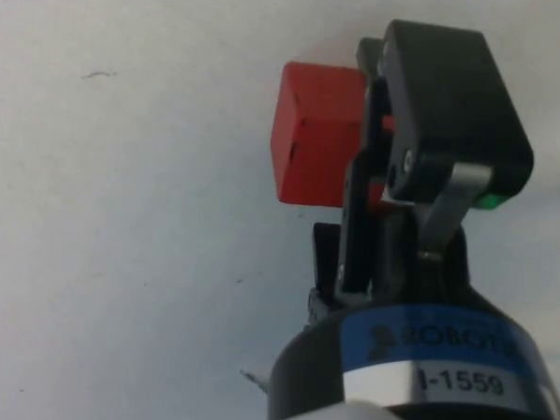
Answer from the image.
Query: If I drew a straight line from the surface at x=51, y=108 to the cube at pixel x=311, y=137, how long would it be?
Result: around 5.1 in
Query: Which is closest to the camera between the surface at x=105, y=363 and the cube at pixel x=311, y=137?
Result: the cube at pixel x=311, y=137
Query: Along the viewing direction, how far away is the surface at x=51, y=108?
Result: around 10.9 in
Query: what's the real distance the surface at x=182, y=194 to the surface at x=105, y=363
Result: around 6.7 in
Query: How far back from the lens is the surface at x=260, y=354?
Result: around 16.6 in
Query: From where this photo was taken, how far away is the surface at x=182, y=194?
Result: around 12.5 in
